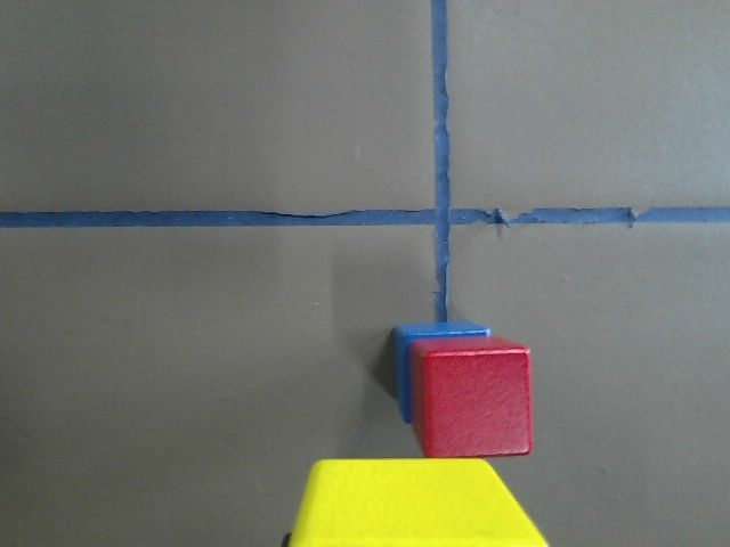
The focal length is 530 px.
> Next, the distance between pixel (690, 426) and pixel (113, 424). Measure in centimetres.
37.1 cm
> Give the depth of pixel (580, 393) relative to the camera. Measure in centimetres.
34.5 cm
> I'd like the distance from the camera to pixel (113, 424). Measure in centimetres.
32.8 cm
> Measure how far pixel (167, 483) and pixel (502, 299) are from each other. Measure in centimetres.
24.1 cm
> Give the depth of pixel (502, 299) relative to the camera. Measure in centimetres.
34.2 cm
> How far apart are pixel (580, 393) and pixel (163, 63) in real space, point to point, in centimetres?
33.8 cm
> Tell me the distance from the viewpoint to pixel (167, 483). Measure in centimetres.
32.9 cm
